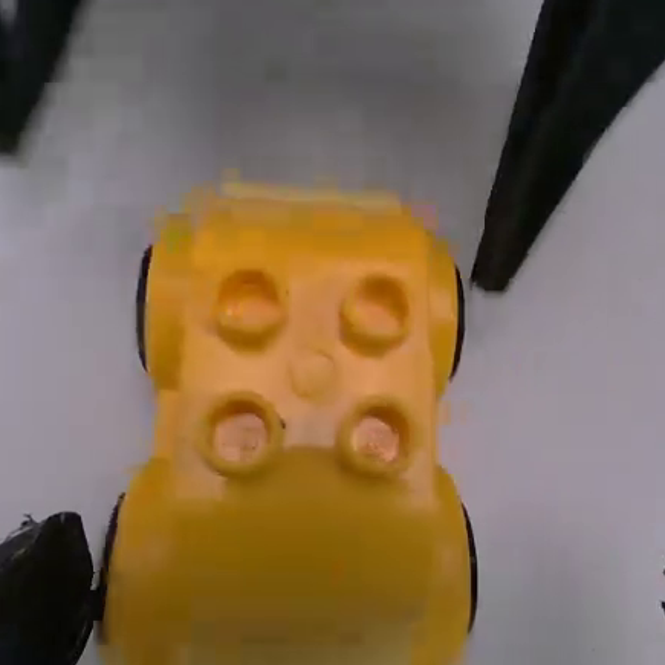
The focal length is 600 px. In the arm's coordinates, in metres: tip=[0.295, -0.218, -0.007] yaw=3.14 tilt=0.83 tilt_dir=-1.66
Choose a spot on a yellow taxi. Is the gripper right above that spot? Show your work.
Yellow taxi: pixel (308, 419)
Spot straight below the gripper: (378, 549)
Error right in the picture ≈ -0.011 m
Error up in the picture ≈ 0.016 m
Picture right, in the arm's axes = (cos(yaw), sin(yaw)) = (cos(3.14), sin(3.14)) = (-1.000, 0.002)
Picture up, in the arm's axes = (-sin(yaw), cos(yaw)) = (-0.002, -1.000)
Move = error right × picture right + error up × picture up = -0.011 × (-1.000, 0.002) + 0.016 × (-0.002, -1.000) = (0.011, -0.016) m
Target = tip + move = (0.295, -0.218) + (0.011, -0.016) = (0.306, -0.234) m
Length of the move = √(0.011² + (-0.016)²) = 0.019 m
Lined up (within 0.02 m)? 0.019 < 0.02, so yes
